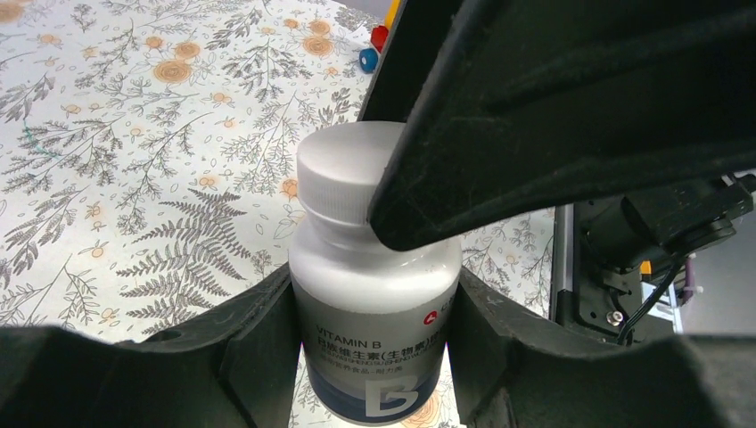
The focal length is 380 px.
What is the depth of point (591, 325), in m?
0.365
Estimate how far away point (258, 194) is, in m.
0.377
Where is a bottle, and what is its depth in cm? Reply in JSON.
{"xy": [374, 302], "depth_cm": 9.3}
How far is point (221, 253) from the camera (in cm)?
33.9
